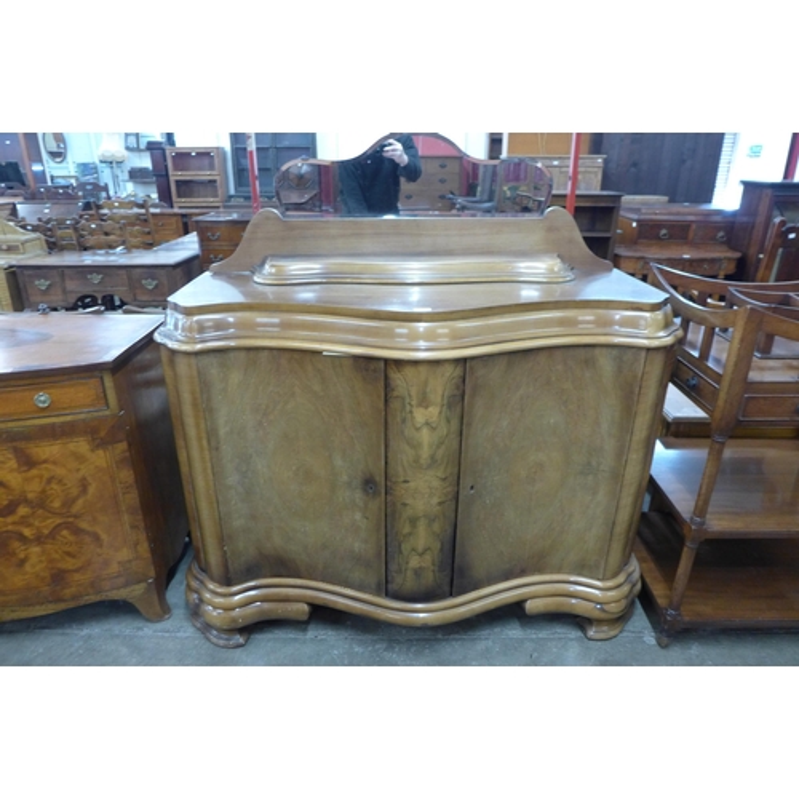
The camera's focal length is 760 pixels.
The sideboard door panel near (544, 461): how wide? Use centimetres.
The sideboard door panel near (544, 461): about 43.5 cm.
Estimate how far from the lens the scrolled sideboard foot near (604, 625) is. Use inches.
The depth is 89.1 in.
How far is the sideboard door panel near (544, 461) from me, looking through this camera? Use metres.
The sideboard door panel near (544, 461) sits about 2.030 m away.
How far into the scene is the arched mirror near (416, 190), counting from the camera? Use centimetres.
About 220.4 cm from the camera.
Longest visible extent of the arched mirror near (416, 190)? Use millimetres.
797 mm or so.
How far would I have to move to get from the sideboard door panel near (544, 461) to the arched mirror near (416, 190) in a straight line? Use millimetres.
roughly 856 mm
